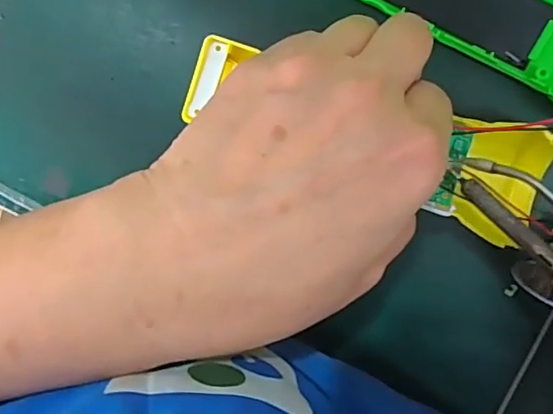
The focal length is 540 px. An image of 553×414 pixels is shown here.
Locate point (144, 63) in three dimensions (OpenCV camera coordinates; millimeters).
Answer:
(-65, -72, 261)

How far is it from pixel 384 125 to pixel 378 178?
0.61 inches

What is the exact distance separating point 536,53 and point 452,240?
93 mm

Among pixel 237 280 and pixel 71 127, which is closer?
pixel 237 280

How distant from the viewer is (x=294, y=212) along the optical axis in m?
0.15

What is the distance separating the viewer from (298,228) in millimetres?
150

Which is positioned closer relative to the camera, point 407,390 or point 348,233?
point 348,233

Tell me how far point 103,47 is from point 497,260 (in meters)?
0.22

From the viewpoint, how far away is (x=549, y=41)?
22.8 centimetres

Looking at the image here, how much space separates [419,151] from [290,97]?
4.0 cm

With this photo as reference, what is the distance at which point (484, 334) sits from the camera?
0.890 feet

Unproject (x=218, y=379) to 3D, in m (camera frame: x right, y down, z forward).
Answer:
(-0.016, 0.048, 0.163)

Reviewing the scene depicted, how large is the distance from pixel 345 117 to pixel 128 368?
0.09m

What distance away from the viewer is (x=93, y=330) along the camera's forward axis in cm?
14.9

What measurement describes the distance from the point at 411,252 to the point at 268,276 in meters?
0.14

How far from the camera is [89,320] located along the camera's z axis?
0.15 m

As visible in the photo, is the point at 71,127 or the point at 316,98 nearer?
the point at 316,98

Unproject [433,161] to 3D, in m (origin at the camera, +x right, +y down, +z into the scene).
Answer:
(0.046, -0.014, 0.157)

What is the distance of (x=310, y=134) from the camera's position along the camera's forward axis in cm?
15.4

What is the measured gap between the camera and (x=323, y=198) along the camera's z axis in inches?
5.95

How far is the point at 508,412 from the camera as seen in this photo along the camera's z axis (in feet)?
0.91
